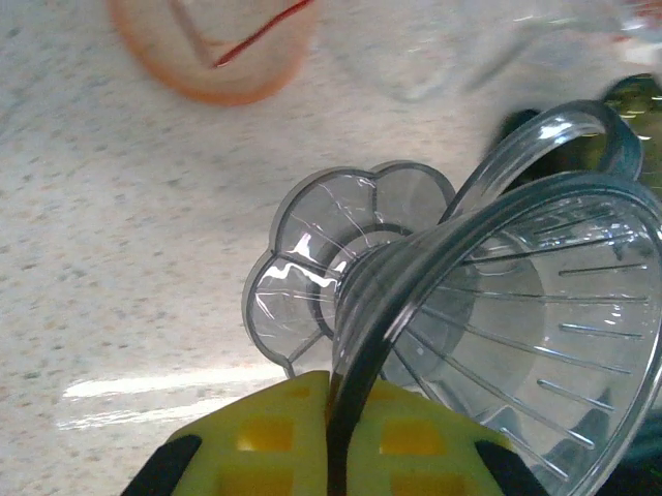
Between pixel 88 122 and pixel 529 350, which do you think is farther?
pixel 88 122

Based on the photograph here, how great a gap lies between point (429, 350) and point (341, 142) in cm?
15.1

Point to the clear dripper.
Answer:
[498,340]

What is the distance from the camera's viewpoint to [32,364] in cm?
20.6

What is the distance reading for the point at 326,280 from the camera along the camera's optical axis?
0.163m

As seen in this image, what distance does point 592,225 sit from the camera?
123 millimetres

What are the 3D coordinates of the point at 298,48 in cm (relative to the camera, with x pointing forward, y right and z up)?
(24.2, -2.0, 12.0)

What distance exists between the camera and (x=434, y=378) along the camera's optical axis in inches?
6.27

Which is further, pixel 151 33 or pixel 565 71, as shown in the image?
pixel 565 71

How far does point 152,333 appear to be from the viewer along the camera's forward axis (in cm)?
22.7

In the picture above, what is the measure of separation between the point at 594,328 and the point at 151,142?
22.4 cm

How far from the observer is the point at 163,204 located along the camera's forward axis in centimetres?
22.2

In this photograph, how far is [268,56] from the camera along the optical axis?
0.235m

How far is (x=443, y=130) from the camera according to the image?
0.288m

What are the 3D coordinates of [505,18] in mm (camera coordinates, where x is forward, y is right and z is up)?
(298, 131, 172)

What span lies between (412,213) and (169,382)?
0.562 ft

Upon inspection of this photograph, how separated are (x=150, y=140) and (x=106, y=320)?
0.101m

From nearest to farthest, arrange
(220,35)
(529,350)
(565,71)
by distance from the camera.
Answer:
(529,350) < (220,35) < (565,71)
